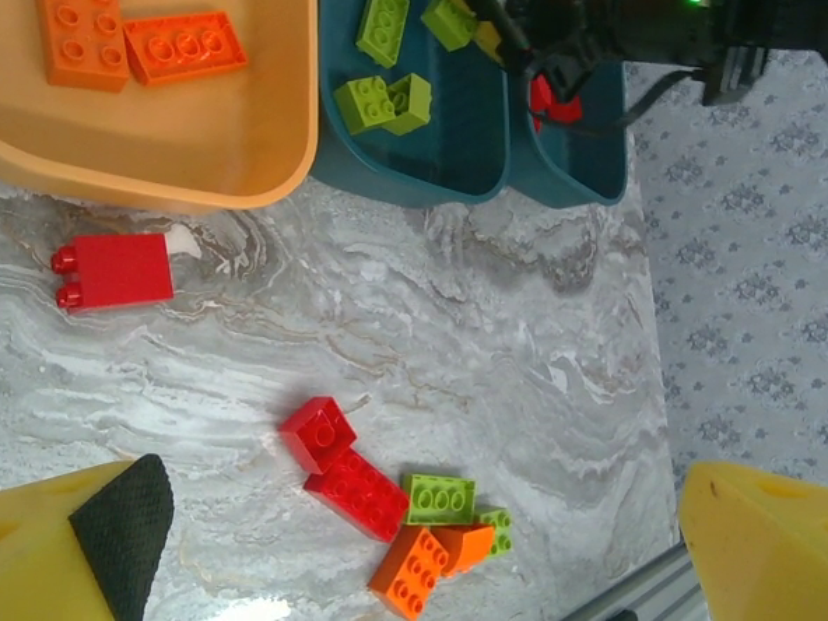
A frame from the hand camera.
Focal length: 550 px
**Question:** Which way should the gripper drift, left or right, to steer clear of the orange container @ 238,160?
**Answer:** Right

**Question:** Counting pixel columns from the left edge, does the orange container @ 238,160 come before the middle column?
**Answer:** Yes

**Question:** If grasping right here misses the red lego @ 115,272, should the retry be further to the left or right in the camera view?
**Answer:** Left

